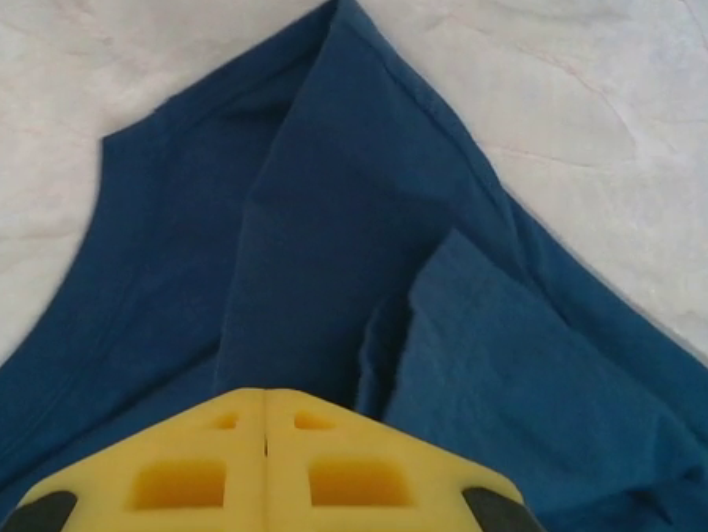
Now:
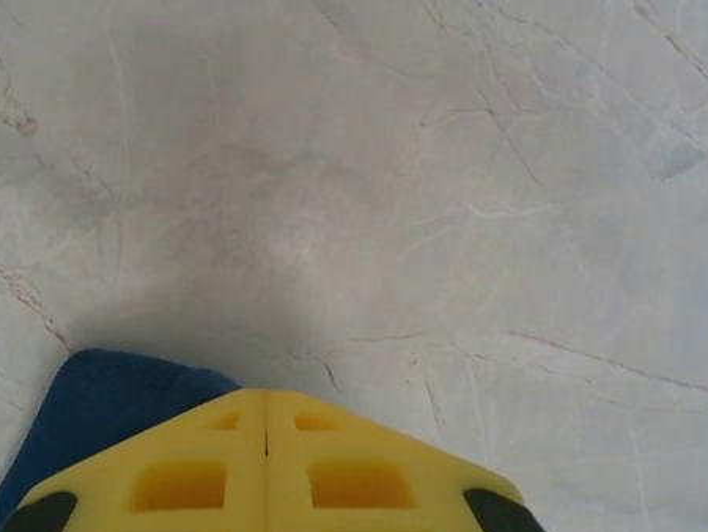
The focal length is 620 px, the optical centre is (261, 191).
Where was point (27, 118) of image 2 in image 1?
[108, 38]
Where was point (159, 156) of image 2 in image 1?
[168, 48]
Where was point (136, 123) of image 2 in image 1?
[156, 34]
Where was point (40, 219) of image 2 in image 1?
[117, 81]
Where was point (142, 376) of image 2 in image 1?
[169, 141]
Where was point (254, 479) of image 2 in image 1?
on the gripper
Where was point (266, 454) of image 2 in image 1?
on the gripper
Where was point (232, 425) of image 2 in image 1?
on the gripper
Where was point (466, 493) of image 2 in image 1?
on the gripper
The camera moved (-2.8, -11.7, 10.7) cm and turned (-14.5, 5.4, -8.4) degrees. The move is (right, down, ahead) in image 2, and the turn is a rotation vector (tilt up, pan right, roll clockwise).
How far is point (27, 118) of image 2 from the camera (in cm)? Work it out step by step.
In image 1: (108, 38)
Lens distortion: small
Corrected for the turn = (108, 38) rotated by (14.5, -5.4, 8.4) degrees = (64, -180)
Parallax in y = -180 - 118 = -298 px
Pixels from centre = -180 - 191 = -371 px
Depth = (focal length * move down - pixels from centre * move ahead) / parallax = (620 * (-11.7) - (-371) * 10.7) / (-298) = (-7254 - (-3969.7)) / (-298) = -3284.3 / (-298) = 11.0 cm
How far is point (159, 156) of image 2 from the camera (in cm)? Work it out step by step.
In image 1: (168, 48)
Lens distortion: small
Corrected for the turn = (168, 48) rotated by (14.5, -5.4, 8.4) degrees = (132, -155)
Parallax in y = -155 - 156 = -311 px
Pixels from centre = -155 - 191 = -346 px
Depth = (focal length * move down - pixels from centre * move ahead) / parallax = (620 * (-11.7) - (-346) * 10.7) / (-311) = (-7254 - (-3702.2)) / (-311) = -3551.8 / (-311) = 11.4 cm
